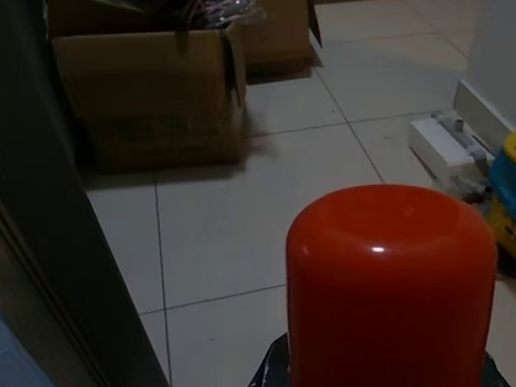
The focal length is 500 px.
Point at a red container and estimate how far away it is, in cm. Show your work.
Pixel: (391, 261)
Edges: (290, 336), (485, 336)
Span in pixels = 485 - 290 = 195 px
Real span: about 2.5 cm
Depth = focal length * real span / span in pixels = 500 * 2.5 / 195 = 6.4 cm
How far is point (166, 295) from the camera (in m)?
0.990
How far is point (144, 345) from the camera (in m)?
0.472
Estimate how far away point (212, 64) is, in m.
1.076
